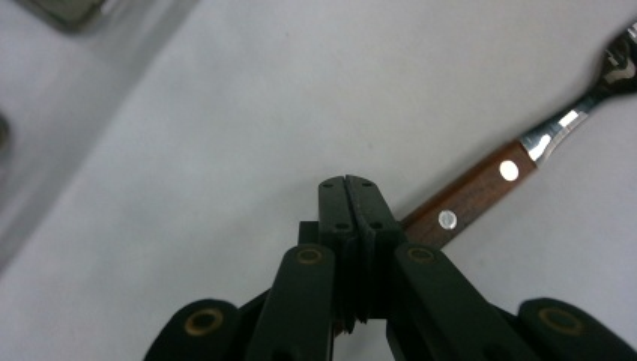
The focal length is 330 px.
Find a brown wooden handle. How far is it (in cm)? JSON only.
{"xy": [440, 218], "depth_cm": 9.9}
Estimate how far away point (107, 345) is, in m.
0.104
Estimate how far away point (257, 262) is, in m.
0.108
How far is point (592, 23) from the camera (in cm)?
12.2
